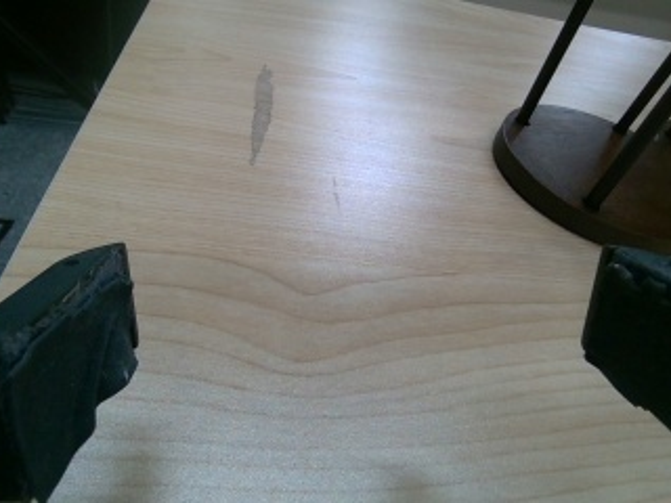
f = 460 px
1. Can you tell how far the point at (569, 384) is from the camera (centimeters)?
Depth: 14.8 cm.
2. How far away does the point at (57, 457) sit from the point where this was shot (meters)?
About 0.064 m.
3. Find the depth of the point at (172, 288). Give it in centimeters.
About 13.9 cm.
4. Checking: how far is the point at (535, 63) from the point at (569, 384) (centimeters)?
I'd say 28.4 cm.
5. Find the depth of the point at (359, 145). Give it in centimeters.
The point at (359, 145) sits about 21.8 cm away.
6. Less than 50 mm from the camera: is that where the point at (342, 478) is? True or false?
false
